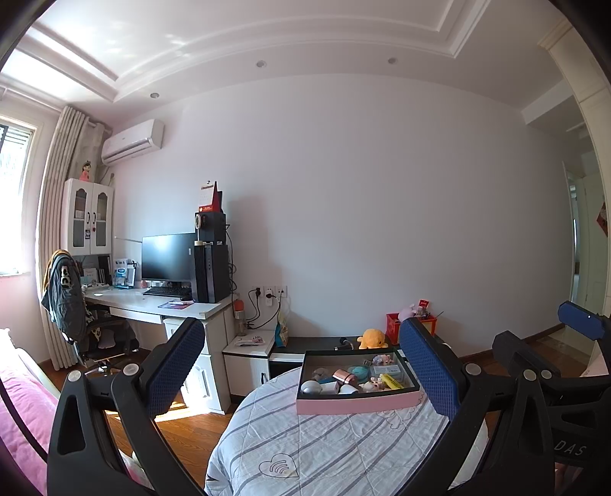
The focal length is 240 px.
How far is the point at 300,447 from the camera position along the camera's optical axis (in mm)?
325

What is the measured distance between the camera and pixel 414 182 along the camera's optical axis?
5.263 ft

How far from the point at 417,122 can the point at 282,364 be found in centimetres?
210.7

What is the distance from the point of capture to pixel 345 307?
164.9cm

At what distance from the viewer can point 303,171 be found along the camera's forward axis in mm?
1678

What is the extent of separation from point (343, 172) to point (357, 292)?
0.885m

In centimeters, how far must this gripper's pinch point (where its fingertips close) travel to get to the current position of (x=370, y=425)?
43.8

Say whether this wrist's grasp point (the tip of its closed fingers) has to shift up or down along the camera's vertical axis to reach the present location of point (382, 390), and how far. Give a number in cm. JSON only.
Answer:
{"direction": "down", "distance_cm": 30.2}

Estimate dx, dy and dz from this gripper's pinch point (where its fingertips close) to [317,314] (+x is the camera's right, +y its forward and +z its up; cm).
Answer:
(12.8, 153.6, -42.8)

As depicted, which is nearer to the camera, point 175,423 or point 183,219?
point 175,423

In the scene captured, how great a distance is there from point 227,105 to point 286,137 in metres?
0.683

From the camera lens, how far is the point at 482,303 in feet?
5.058

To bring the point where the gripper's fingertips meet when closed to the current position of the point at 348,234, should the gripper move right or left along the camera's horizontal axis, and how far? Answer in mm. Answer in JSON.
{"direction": "right", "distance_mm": 345}

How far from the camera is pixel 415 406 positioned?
0.406 m

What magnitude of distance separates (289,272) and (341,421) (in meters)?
1.309

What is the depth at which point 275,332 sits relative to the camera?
1483 mm

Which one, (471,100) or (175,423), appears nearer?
(175,423)

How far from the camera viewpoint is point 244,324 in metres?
1.611

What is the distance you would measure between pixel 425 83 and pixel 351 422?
8.230ft

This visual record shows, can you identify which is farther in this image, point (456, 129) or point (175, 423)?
point (456, 129)

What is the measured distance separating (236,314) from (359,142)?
157.1 cm

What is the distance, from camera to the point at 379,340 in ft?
4.399

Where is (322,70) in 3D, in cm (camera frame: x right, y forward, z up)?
(19.2, 160.0, 156.9)

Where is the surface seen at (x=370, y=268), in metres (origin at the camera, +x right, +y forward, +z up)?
(0.504, 1.635, -0.123)

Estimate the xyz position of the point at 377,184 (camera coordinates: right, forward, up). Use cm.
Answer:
(57.5, 163.1, 49.6)
